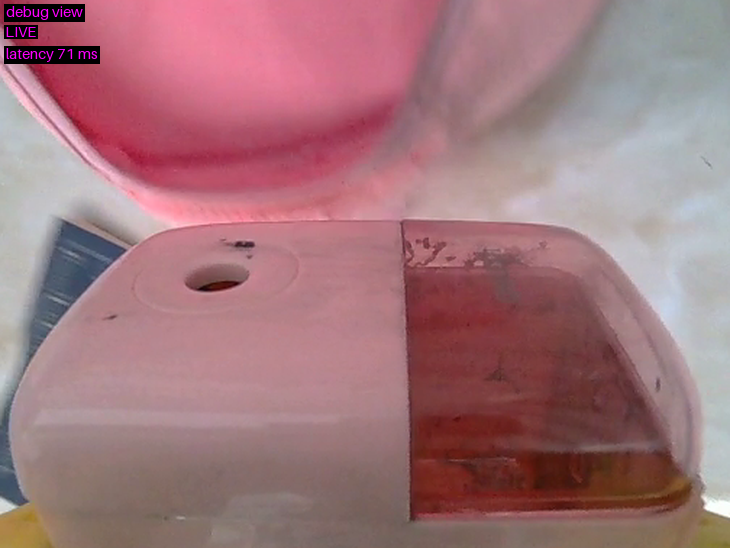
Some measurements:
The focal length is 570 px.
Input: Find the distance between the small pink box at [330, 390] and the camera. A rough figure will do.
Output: 6 cm.
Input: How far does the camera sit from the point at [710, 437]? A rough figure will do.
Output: 24 cm.
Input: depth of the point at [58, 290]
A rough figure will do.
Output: 33 cm.
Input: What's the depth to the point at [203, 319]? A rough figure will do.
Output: 7 cm.
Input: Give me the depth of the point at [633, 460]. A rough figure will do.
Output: 6 cm.
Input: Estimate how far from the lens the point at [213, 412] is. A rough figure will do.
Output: 6 cm.
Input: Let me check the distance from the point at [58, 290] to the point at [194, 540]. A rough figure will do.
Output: 31 cm.
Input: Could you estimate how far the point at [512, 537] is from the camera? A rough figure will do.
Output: 6 cm.
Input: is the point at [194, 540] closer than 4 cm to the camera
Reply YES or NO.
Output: NO.
